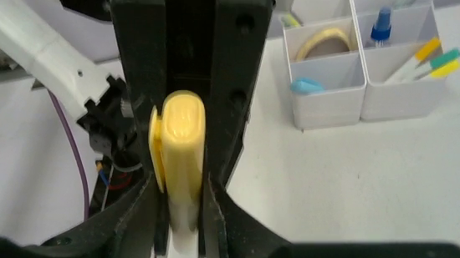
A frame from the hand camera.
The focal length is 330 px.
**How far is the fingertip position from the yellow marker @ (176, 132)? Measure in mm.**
50 mm

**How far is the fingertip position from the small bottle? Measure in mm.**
406 mm

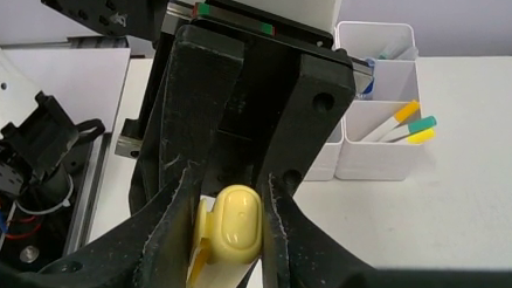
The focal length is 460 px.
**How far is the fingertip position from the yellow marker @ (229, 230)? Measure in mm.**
30 mm

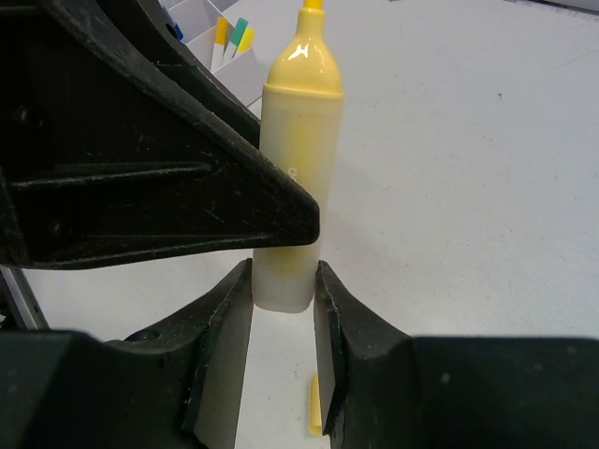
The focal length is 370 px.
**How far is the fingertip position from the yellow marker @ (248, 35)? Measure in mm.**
393 mm

